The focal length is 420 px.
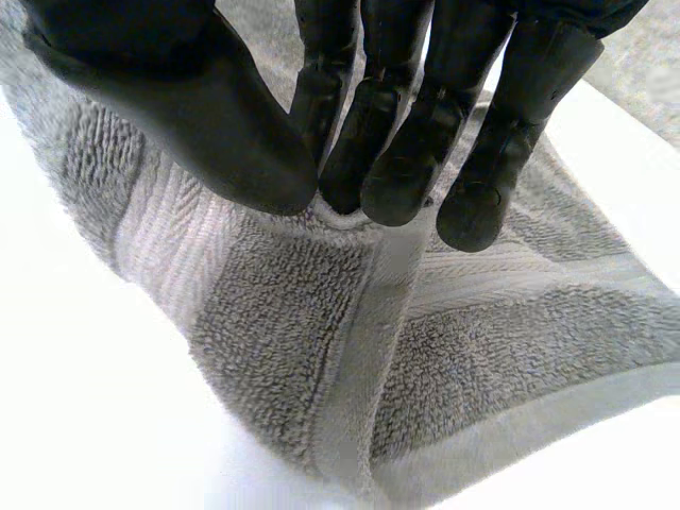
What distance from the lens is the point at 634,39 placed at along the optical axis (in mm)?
511

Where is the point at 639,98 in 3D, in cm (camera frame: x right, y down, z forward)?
(38.1, -19.3, 52.2)

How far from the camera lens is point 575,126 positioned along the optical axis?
0.46 metres

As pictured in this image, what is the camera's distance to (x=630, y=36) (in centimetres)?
51.4

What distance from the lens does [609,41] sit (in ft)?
1.75

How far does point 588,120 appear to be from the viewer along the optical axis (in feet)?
1.56

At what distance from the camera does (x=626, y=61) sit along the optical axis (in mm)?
523

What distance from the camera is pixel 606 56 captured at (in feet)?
1.77

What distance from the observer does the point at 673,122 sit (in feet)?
1.65
